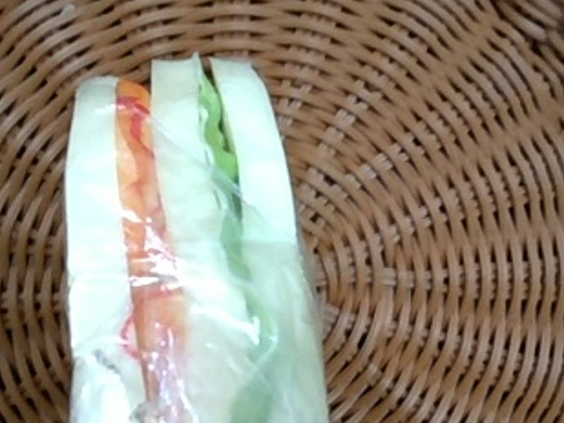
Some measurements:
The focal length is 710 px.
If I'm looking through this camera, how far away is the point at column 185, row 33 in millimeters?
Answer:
about 201 millimetres
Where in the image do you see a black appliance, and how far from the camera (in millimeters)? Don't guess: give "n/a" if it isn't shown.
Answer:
n/a
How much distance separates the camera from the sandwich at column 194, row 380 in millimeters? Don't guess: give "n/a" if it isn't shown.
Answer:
about 129 millimetres
